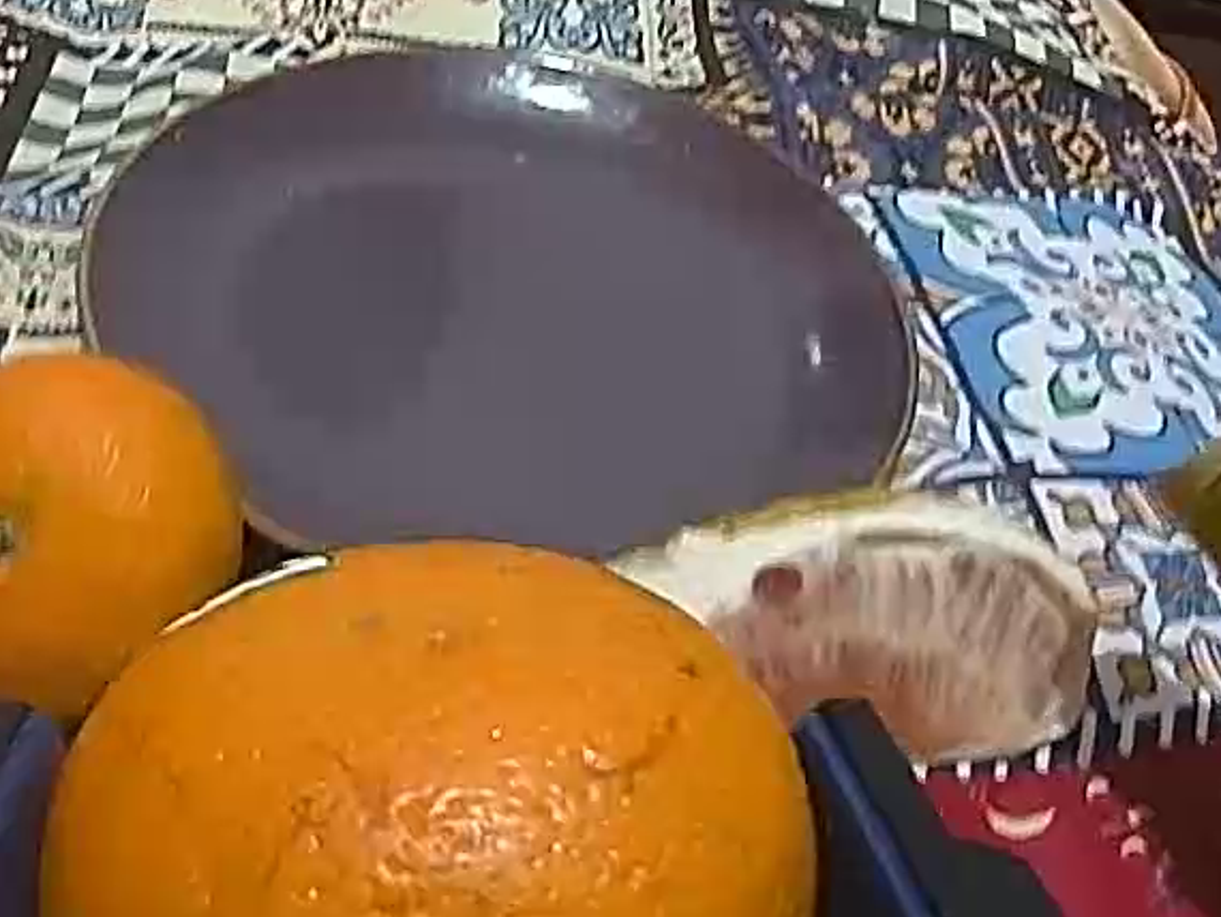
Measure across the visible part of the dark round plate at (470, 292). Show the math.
Real span ≈ 19.4 cm
Opposite edges: (86, 289), (901, 314)
Span in pixels = √((901 - 86)² + (314 - 289)²) = 815 px
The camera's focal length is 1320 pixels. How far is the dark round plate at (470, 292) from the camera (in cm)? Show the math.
Distance = focal length · real span / span in pixels = 1320 · 19.4 / 815 = 31.4 cm
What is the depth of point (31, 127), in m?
0.368
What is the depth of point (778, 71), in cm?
42.5
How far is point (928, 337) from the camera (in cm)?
32.3
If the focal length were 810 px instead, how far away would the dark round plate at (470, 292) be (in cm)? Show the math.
Distance = focal length · real span / span in pixels = 810 · 19.4 / 815 = 19.3 cm
